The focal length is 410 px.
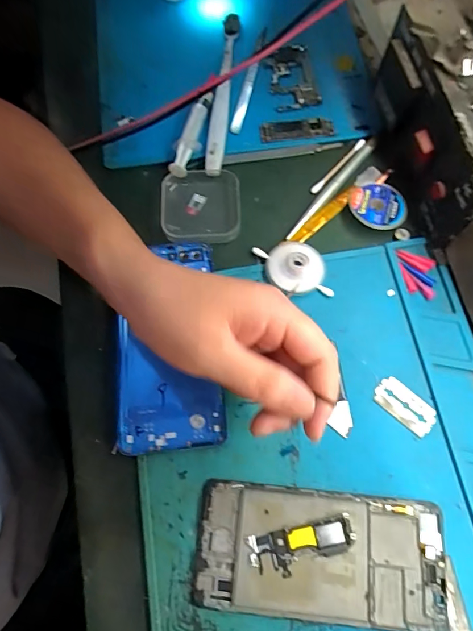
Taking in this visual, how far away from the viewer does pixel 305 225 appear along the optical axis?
0.330 metres

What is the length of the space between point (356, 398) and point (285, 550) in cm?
10.8

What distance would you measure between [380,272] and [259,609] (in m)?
0.242

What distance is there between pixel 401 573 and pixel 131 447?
18.7cm

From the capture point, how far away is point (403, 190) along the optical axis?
33.1cm

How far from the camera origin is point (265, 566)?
0.823ft

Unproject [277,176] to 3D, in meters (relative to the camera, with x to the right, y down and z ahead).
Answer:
(0.035, -0.119, 0.350)

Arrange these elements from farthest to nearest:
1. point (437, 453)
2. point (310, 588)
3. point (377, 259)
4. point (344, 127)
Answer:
1. point (344, 127)
2. point (377, 259)
3. point (437, 453)
4. point (310, 588)

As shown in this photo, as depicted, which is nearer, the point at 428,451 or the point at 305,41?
the point at 428,451

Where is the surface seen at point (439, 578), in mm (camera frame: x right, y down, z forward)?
(123, 159, 247)

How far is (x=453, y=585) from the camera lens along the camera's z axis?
247mm

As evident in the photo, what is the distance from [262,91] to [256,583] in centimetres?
38.4

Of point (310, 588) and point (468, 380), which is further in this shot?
point (468, 380)

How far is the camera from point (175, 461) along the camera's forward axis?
10.76 inches

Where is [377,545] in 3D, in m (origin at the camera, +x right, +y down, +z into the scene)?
(0.088, 0.143, 0.254)

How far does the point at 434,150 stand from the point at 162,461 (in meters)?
0.285

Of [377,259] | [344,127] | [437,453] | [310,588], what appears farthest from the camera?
[344,127]

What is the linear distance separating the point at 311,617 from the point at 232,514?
0.072 meters

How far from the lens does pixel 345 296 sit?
31.0 centimetres

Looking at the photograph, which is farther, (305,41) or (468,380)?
(305,41)

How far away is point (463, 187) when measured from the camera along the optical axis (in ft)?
0.874

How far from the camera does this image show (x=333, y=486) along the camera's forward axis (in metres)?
0.267

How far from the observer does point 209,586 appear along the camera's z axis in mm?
248
